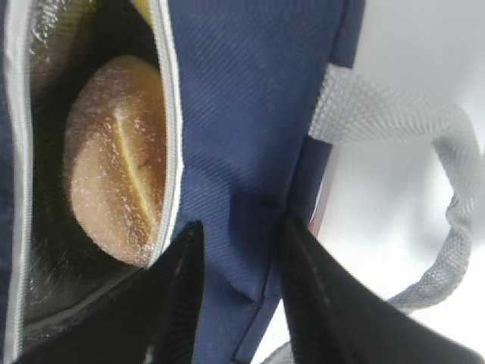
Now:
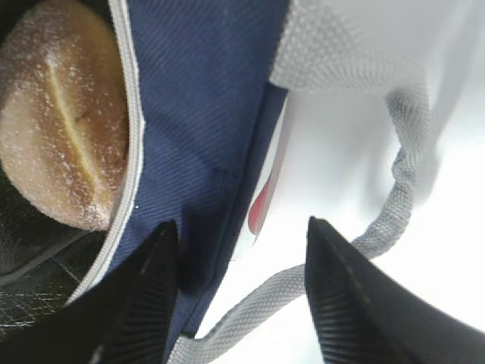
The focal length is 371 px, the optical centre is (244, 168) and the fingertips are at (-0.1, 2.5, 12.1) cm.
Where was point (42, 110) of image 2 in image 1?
[109, 158]
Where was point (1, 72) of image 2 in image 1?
[74, 124]
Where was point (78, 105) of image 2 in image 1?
[141, 153]
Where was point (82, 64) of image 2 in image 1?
[145, 116]
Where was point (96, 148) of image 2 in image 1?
[155, 192]
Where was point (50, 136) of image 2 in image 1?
[115, 181]
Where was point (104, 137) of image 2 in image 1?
[162, 182]
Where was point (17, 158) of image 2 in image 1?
[85, 200]
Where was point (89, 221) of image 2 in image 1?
[143, 259]
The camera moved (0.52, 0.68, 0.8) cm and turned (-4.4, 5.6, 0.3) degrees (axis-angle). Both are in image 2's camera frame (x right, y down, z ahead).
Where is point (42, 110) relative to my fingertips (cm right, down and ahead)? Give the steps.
In image 1: (109, 158)
Lens distortion: small
Without the rotation = (109, 158) rotated by (4.4, -5.6, -0.3) degrees = (65, 129)
Shift in x = 65 - 42 = 23 px
Pixels from centre = 65 - 244 = -179 px
Depth = (focal length · move right - pixels from centre · move ahead) / shift = (371 · 0.52 - (-179) · 0.8) / 23 = (192.92 - (-143.2)) / 23 = 336.12 / 23 = 14.6 cm
Right of the camera ≈ -7.8 cm
Down from the camera ≈ -2.3 cm
From the fingertips = (right, down, depth) - fingertips = (-7.8, -2.3, 14.6) - (-0.1, 2.5, 12.1) = (-7.7, -4.8, 2.5) cm
Would the fingertips close on that exact spot? no
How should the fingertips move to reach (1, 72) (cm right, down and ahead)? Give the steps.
In image 1: (74, 124)
Lens distortion: small
Without the rotation = (74, 124) rotated by (4.4, -5.6, -0.3) degrees = (25, 93)
Shift in x = 25 - 1 = 24 px
Pixels from centre = 25 - 244 = -219 px
Depth = (focal length · move right - pixels from centre · move ahead) / shift = (371 · 0.52 - (-219) · 0.8) / 24 = (192.92 - (-175.2)) / 24 = 368.12 / 24 = 15.3 cm
Right of the camera = (x - centre x) · depth / focal length = (1 - 244) · 15.3 / 371 = -10.0 cm
Down from the camera = (y - centre y) · depth / focal length = (72 - 168) · 15.3 / 371 = -4.0 cm
From the fingertips = (right, down, depth) - fingertips = (-10.0, -4.0, 15.3) - (-0.1, 2.5, 12.1) = (-9.9, -6.5, 3.2) cm
Would the fingertips close on that exact spot? no
